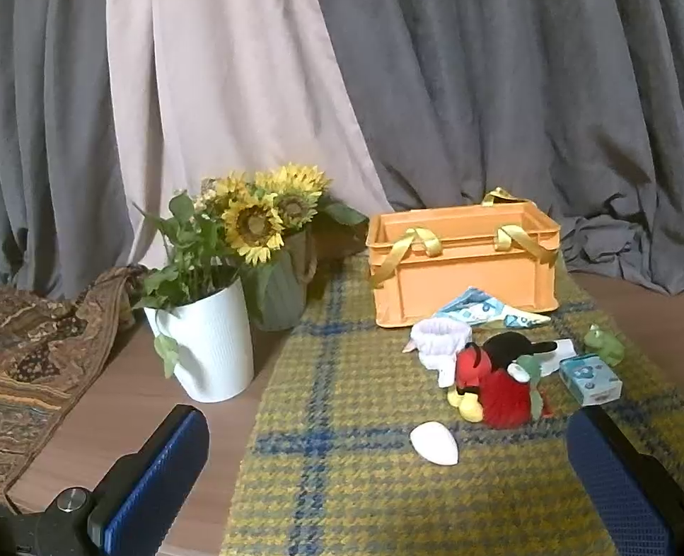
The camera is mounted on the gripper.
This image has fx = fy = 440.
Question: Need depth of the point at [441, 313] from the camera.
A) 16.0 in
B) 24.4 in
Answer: B) 24.4 in

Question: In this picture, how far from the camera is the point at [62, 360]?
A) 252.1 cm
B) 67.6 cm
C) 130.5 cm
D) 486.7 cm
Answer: B) 67.6 cm

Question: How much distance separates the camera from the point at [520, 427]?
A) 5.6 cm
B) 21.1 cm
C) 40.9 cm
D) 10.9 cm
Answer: C) 40.9 cm

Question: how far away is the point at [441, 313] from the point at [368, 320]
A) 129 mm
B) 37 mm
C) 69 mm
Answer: A) 129 mm

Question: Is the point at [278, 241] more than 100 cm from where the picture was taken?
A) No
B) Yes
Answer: A) No

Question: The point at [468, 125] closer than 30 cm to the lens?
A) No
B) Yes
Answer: A) No

